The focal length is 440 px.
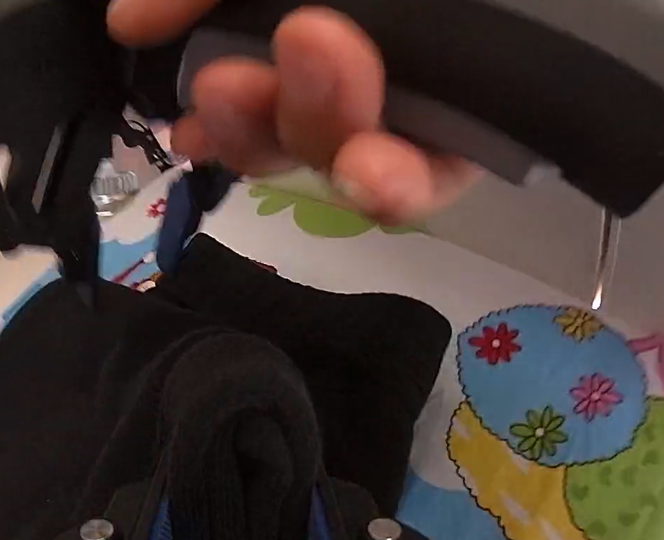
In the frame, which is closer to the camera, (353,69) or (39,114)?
(353,69)

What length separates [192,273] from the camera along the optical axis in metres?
0.22

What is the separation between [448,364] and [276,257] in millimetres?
146

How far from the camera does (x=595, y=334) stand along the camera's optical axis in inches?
7.20

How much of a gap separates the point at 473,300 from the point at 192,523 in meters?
0.18

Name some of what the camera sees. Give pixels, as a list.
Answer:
- black pants (245, 442)

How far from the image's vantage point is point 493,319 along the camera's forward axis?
208 mm

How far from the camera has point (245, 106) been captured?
0.241 feet

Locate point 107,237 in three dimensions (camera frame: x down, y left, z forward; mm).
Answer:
(-42, 240, 428)

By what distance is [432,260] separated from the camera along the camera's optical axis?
25.0 centimetres

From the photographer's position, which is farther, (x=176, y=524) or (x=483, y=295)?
(x=483, y=295)

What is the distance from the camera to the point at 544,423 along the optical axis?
160 millimetres

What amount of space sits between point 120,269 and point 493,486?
13.64 inches

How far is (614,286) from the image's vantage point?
18.1 centimetres

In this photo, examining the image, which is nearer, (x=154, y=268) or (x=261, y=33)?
(x=261, y=33)

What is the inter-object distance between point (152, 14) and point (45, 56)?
35 mm

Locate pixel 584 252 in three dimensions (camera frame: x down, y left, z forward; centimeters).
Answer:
(-1.3, -12.3, 18.5)

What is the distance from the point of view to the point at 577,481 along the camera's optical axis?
0.450 ft
